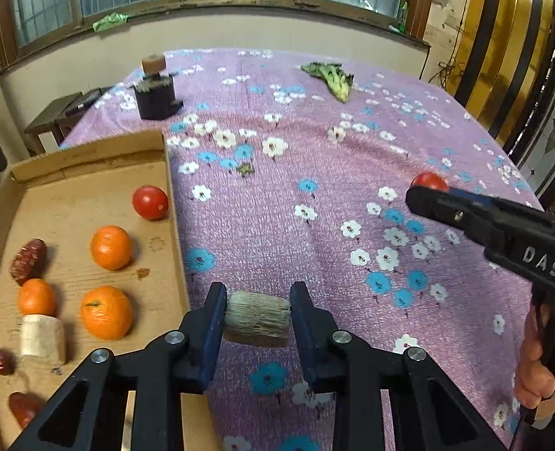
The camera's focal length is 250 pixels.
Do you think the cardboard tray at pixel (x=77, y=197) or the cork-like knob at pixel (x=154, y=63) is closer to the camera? the cardboard tray
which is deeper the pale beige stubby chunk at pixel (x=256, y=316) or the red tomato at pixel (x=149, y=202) the red tomato
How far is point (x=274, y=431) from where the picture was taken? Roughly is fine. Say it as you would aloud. twelve centimetres
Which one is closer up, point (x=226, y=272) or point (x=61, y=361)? point (x=61, y=361)
